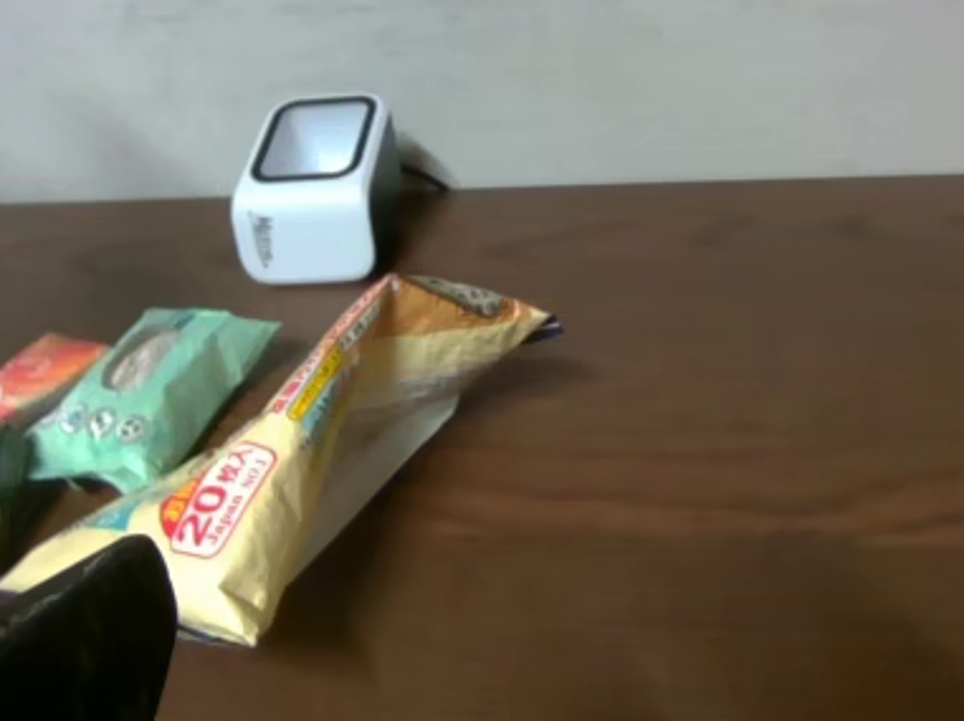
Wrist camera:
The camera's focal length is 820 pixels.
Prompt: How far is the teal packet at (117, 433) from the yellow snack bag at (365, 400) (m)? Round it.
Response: I get 0.12 meters.

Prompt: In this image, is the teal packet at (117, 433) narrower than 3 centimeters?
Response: no

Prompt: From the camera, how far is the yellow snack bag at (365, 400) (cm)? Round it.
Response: Somewhere near 32 centimeters.

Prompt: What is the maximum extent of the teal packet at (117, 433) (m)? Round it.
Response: 0.10 meters end to end.

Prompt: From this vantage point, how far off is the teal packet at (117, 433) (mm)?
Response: The depth is 355 millimeters.

